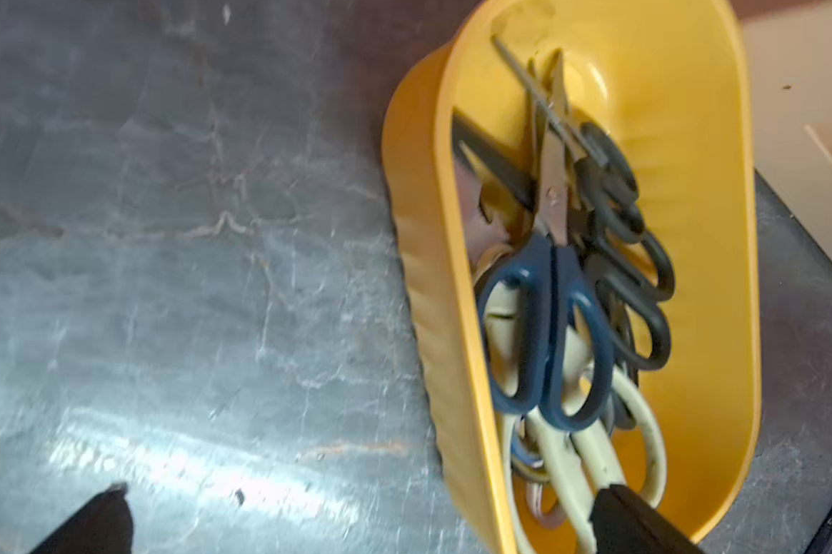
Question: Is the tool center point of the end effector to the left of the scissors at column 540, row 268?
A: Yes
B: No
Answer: A

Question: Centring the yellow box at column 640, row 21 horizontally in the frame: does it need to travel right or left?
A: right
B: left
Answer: B

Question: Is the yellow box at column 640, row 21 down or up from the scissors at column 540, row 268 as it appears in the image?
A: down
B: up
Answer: B

